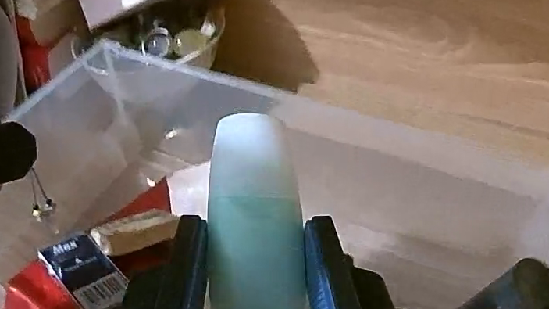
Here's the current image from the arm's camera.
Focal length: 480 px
- the frosted cap at x=252, y=163 depth (from camera) (mm): 128
- the frosted cap at x=252, y=163 breadth (mm): 22
- the frosted cap at x=252, y=163 to the pale teal bottle at x=257, y=280 dist (mm): 32
- the pale teal bottle depth (mm): 109
